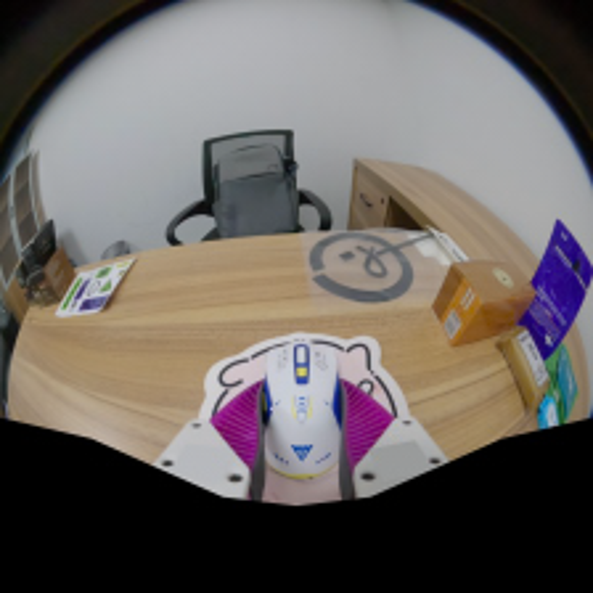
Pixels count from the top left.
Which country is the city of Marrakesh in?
Marrakesh is in Morocco.
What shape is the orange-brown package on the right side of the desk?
It's a rectangular box.
what depth is the cardboard box at (477, 295) at
In inches, please.
7.0
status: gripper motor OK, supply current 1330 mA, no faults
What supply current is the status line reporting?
The supply current is reported as 1330 mA.
Estimate the distance between the camera and the green-and-white leaflet at (99, 287). In inches, please.
12.3
Work out whether the grey office chair at (252, 186) or point (149, 226) is the more distant one.
point (149, 226)
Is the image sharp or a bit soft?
It's a bit soft, with fine text too blurry to read.
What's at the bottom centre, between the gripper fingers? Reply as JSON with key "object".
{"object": "computer mouse"}
